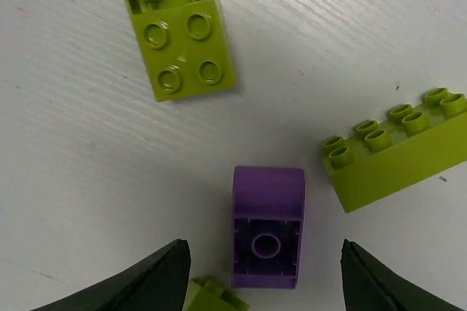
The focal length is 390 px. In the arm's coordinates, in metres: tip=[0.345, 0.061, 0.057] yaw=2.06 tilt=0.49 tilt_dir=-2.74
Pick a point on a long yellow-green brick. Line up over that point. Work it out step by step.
Long yellow-green brick: at (408, 156)
Spot straight below the gripper: (264, 221)
Offset right in the picture ≈ 0.056 m
Offset up in the picture ≈ 0.031 m
Picture right, in the arm's axes = (cos(yaw), sin(yaw)) = (cos(2.06), sin(2.06)) = (-0.470, 0.883)
Picture up, in the arm's axes = (-sin(yaw), cos(yaw)) = (-0.883, -0.470)
Move = offset right * picture right + offset up * picture up = 0.056 * (-0.470, 0.883) + 0.031 * (-0.883, -0.470) = (-0.054, 0.035) m
New position = tip + move = (0.345, 0.061) + (-0.054, 0.035) = (0.291, 0.096) m
Length of the move = sqrt((-0.054)^2 + 0.035^2) = 0.064 m
Lined up to begin with (within 0.02 m)? 0.064 >= 0.02, so no
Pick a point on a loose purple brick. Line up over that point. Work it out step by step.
Loose purple brick: at (267, 227)
Spot straight below the gripper: (264, 221)
Offset right in the picture ≈ 0.001 m
Offset up in the picture ≈ -0.005 m
Picture right, in the arm's axes = (cos(yaw), sin(yaw)) = (cos(2.06), sin(2.06)) = (-0.470, 0.883)
Picture up, in the arm's axes = (-sin(yaw), cos(yaw)) = (-0.883, -0.470)
Move = offset right * picture right + offset up * picture up = 0.001 * (-0.470, 0.883) + (-0.005) * (-0.883, -0.470) = (0.004, 0.003) m
New position = tip + move = (0.345, 0.061) + (0.004, 0.003) = (0.349, 0.064) m
Length of the move = sqrt(0.004^2 + 0.003^2) = 0.005 m
Lined up to begin with (within 0.02 m)? 0.005 < 0.02, so yes
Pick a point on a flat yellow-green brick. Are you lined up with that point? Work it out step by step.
Flat yellow-green brick: at (176, 30)
Spot straight below the gripper: (264, 221)
Offset right in the picture ≈ -0.032 m
Offset up in the picture ≈ 0.077 m
Picture right, in the arm's axes = (cos(yaw), sin(yaw)) = (cos(2.06), sin(2.06)) = (-0.470, 0.883)
Picture up, in the arm's axes = (-sin(yaw), cos(yaw)) = (-0.883, -0.470)
Move = offset right * picture right + offset up * picture up = -0.032 * (-0.470, 0.883) + 0.077 * (-0.883, -0.470) = (-0.053, -0.064) m
New position = tip + move = (0.345, 0.061) + (-0.053, -0.064) = (0.292, -0.003) m
Length of the move = sqrt((-0.053)^2 + (-0.064)^2) = 0.083 m
Lined up (within 0.02 m)? 0.083 >= 0.02, so no
